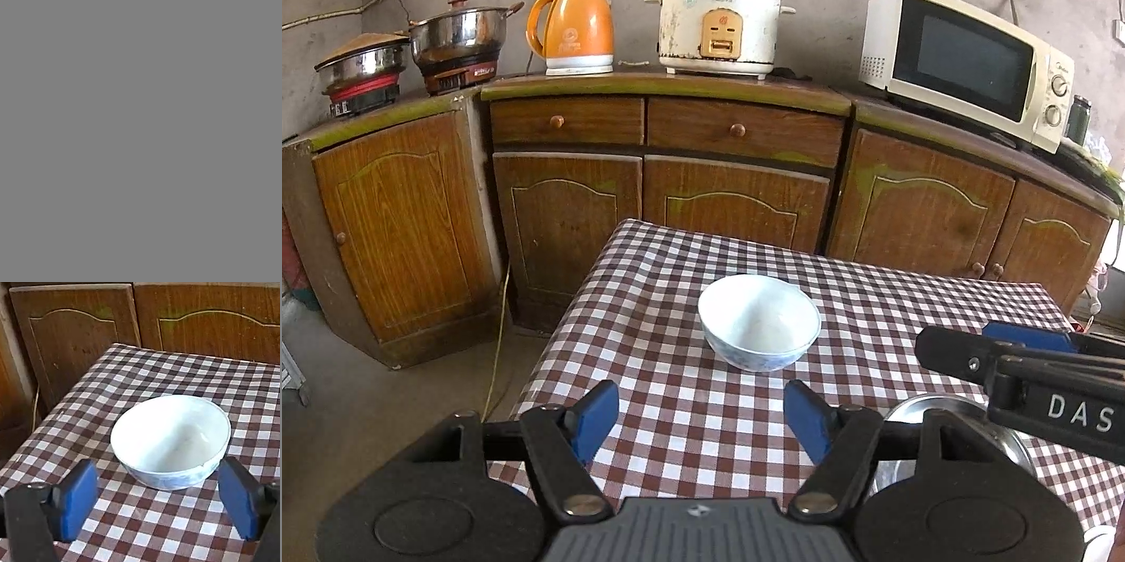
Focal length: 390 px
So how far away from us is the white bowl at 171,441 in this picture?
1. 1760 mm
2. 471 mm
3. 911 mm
2
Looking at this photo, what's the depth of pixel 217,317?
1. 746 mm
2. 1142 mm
1
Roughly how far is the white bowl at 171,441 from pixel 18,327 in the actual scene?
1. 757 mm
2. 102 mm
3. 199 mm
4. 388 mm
1
